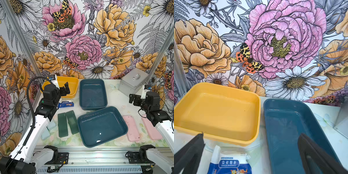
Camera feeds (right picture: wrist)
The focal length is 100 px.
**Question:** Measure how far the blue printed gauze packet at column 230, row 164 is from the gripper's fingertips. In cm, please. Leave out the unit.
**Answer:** 29.8

